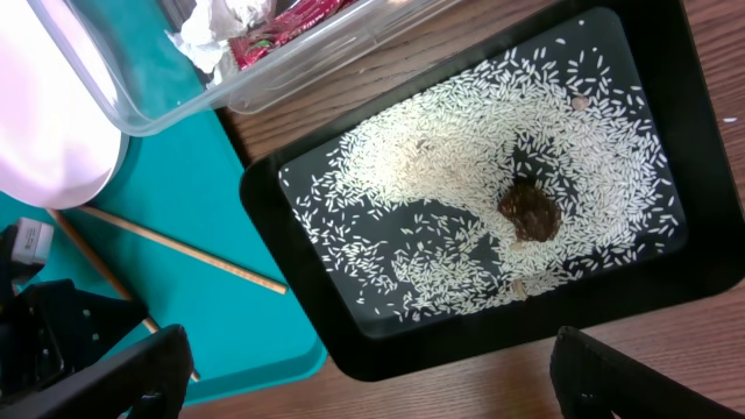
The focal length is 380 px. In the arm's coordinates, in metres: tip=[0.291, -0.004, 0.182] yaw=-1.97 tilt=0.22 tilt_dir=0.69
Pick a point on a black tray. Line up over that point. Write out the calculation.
Black tray: at (694, 272)
Spot straight below the gripper: (422, 174)
Gap right in the image ≈ 0.179 m
Gap up in the image ≈ -0.053 m
Image right, in the arm's axes = (cos(yaw), sin(yaw)) = (cos(-1.97), sin(-1.97)) = (-0.389, -0.921)
Image up, in the arm's axes = (-sin(yaw), cos(yaw)) = (0.921, -0.389)
Move = gap right · image right + gap up · image up = 0.179 · (-0.389, -0.921) + (-0.053) · (0.921, -0.389) = (-0.118, -0.144) m
Target = tip + move = (0.291, -0.004) + (-0.118, -0.144) = (0.173, -0.148) m
Distance to move = √((-0.118)² + (-0.144)²) = 0.186 m
Lined up already (within 0.02 m)? 0.186 ≥ 0.02, so no
